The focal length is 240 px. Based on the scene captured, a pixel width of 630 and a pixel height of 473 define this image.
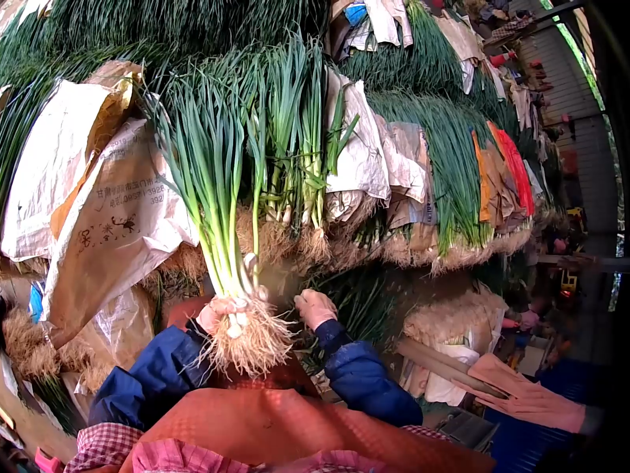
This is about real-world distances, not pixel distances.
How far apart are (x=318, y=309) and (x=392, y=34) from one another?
159.7 centimetres

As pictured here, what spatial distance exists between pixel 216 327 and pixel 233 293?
0.060 m

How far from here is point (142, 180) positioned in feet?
1.611

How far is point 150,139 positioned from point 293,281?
34.26 inches

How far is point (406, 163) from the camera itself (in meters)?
0.786

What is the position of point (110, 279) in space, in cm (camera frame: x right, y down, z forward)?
(-46.5, 11.0, 40.1)

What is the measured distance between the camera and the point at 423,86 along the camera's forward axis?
4.091 ft

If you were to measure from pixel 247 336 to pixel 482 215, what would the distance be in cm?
105.0

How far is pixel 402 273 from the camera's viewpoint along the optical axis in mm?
1578

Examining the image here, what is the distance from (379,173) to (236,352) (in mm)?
584

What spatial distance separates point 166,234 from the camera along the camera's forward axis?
1.611 feet

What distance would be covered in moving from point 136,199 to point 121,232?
0.091 meters

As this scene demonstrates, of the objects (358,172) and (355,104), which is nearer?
(358,172)

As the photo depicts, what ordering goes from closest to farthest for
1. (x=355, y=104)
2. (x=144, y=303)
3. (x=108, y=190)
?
1. (x=108, y=190)
2. (x=355, y=104)
3. (x=144, y=303)

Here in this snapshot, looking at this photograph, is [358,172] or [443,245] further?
[443,245]

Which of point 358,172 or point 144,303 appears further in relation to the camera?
point 144,303

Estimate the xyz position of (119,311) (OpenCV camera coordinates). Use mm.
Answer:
(-915, 383, 833)

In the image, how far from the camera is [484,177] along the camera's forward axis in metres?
0.894

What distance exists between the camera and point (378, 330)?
149.2 cm

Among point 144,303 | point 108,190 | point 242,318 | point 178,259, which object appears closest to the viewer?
point 242,318

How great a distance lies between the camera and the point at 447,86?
1.371 m

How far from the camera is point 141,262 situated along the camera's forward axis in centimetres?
47.2

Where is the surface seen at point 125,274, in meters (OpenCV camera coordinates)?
(-0.440, 0.097, 0.433)
